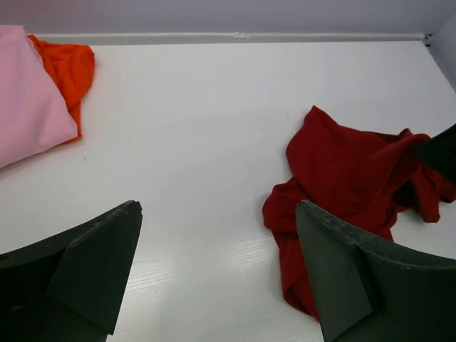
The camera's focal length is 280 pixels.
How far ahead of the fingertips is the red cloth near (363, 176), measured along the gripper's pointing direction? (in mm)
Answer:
186 mm ahead.
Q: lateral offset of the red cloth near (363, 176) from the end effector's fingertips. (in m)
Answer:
Looks like 0.213 m right.
